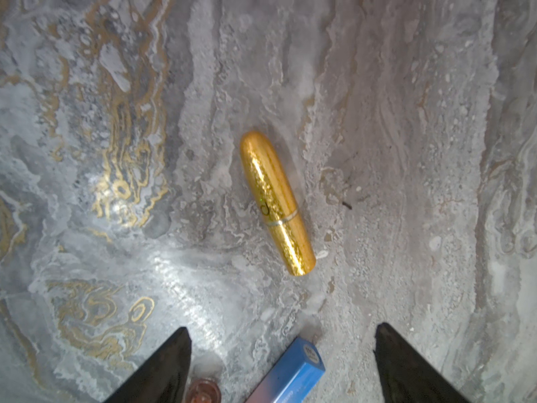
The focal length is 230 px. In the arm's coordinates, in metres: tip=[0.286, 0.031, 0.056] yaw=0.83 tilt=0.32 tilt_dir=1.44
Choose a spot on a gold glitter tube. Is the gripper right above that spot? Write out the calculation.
Gold glitter tube: pixel (272, 192)
Spot straight below the gripper: (265, 276)
Offset right in the picture ≈ 0.002 m
Offset up in the picture ≈ 0.052 m
Picture right, in the arm's axes = (cos(yaw), sin(yaw)) = (cos(0.83), sin(0.83)) = (0.675, 0.738)
Picture up, in the arm's axes = (-sin(yaw), cos(yaw)) = (-0.738, 0.675)
Move = offset right × picture right + offset up × picture up = 0.002 × (0.675, 0.738) + 0.052 × (-0.738, 0.675) = (-0.037, 0.037) m
Target = tip + move = (0.286, 0.031) + (-0.037, 0.037) = (0.249, 0.068) m
Distance to move = √((-0.037)² + 0.037²) = 0.052 m
Lined up (within 0.02 m)? 0.052 ≥ 0.02, so no
